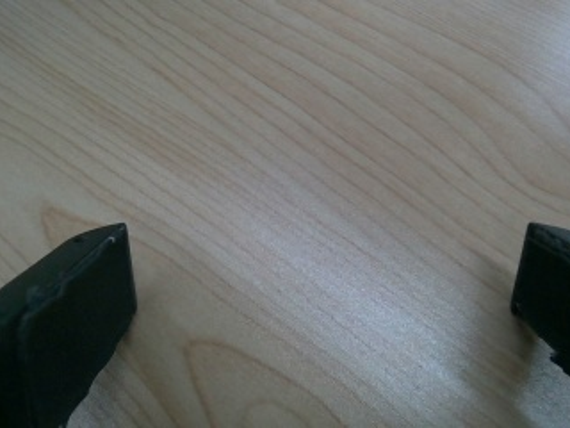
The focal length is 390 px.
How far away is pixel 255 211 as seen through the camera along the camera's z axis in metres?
0.109

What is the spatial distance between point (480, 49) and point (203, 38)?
0.099 m

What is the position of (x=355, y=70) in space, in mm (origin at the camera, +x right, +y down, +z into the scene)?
(24, -49, 132)

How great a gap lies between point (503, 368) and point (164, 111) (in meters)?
0.119

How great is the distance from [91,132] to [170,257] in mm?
51

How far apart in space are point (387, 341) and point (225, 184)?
0.200ft

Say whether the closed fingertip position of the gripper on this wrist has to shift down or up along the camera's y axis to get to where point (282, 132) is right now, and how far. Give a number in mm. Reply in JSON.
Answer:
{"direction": "up", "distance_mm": 32}

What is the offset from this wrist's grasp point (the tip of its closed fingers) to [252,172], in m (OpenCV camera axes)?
(-0.019, -0.019, 0.002)

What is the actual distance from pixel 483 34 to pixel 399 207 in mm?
80

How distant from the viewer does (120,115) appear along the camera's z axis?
0.410 ft

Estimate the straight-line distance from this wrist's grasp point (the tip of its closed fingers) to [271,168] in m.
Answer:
0.024

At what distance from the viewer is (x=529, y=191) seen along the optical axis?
11.0 cm

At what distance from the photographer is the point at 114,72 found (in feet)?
0.437

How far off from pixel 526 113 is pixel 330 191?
0.070 meters

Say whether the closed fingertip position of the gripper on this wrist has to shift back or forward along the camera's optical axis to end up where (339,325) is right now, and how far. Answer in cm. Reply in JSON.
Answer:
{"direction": "back", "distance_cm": 1.7}

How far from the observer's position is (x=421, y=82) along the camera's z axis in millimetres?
129

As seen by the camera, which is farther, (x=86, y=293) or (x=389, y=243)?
(x=389, y=243)

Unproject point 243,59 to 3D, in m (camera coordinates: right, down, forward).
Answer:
(-0.015, -0.054, 0.135)

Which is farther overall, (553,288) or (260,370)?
(260,370)

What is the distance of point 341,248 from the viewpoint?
0.104 meters

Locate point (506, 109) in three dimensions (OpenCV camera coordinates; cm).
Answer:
(7.1, -3.4, 12.3)

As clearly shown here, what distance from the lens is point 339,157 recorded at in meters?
0.116

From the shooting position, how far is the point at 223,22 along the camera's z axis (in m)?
0.143

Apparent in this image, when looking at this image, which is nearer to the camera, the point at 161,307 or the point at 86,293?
the point at 86,293

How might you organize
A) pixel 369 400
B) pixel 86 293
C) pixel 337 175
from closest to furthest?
pixel 86 293, pixel 369 400, pixel 337 175

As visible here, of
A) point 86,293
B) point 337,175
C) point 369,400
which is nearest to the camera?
point 86,293

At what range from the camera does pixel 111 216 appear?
0.357 feet
